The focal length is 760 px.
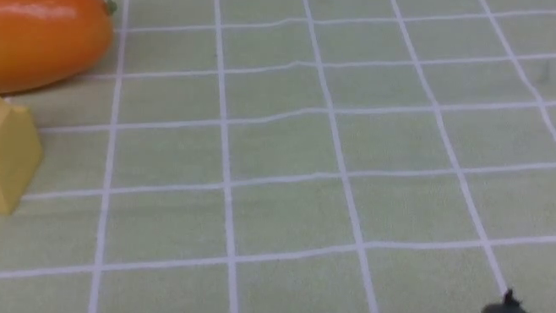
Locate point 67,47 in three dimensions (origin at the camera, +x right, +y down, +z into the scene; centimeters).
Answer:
(-9.1, -4.7, 33.6)

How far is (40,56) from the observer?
335 millimetres

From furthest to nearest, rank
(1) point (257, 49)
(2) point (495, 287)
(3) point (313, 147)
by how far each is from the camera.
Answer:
(1) point (257, 49) > (3) point (313, 147) > (2) point (495, 287)

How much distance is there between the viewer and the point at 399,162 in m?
0.32

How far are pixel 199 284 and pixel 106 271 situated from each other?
0.04 metres

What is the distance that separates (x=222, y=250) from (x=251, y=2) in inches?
6.89

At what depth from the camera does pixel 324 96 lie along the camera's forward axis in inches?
13.97

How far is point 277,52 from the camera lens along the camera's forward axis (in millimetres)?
380

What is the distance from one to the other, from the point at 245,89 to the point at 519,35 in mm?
145

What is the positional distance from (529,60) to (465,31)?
0.122 ft

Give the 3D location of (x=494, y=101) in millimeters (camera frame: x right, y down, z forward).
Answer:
(99, -25, 350)

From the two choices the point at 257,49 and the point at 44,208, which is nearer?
the point at 44,208

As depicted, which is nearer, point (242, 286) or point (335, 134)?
point (242, 286)

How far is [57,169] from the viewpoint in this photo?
1.045 ft

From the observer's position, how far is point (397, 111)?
0.35m

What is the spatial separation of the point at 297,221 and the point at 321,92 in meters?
0.08

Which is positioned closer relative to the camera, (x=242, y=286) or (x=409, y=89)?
(x=242, y=286)

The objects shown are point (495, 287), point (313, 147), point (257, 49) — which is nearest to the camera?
point (495, 287)

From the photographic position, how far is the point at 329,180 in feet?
1.03

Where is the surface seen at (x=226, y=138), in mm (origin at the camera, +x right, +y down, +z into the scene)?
(-22, -8, 333)

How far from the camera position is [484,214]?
0.30 m

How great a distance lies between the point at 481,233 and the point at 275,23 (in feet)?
0.55

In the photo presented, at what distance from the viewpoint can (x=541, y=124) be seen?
0.34m
